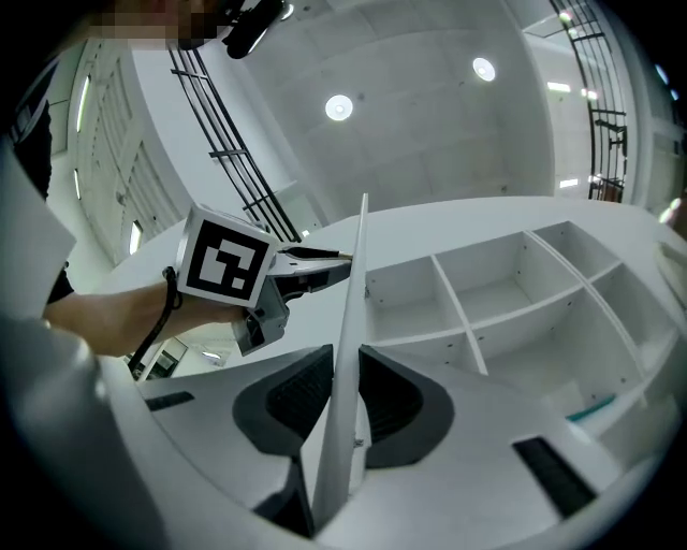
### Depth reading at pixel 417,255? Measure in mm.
993 millimeters

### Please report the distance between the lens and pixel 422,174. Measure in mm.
3751 millimeters

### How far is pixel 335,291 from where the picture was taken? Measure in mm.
1044 millimeters

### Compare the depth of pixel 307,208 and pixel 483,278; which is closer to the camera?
pixel 483,278

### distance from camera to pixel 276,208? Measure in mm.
2310 millimeters

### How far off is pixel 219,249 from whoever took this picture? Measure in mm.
98 millimeters

